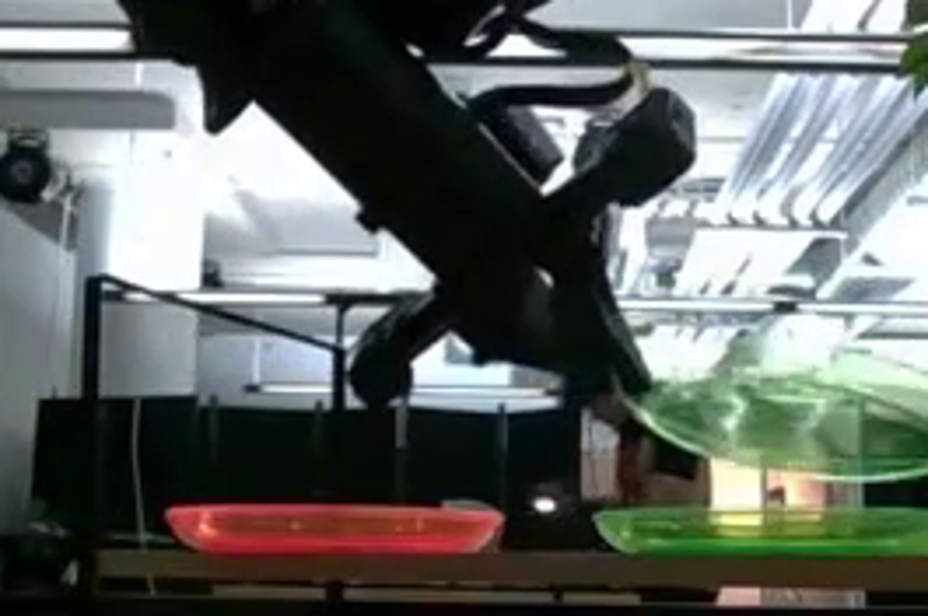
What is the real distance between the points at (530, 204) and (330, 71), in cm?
9.2
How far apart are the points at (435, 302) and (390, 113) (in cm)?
9.3
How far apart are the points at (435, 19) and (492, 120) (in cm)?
4.6
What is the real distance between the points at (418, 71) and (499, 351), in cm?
11.6
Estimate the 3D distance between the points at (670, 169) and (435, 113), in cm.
9.3
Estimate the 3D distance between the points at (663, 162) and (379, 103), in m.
0.11
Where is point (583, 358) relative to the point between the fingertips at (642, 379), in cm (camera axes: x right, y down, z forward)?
-2.8, -0.7, -2.5
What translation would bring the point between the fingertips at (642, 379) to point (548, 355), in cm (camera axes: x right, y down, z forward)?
-4.3, -0.8, -3.0
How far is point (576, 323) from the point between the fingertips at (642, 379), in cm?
5.7
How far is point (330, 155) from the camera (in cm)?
43.8
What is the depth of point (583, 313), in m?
0.47
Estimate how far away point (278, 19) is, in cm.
42.0
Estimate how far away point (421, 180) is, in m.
0.44
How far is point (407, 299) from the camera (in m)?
0.51
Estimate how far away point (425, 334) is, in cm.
51.1
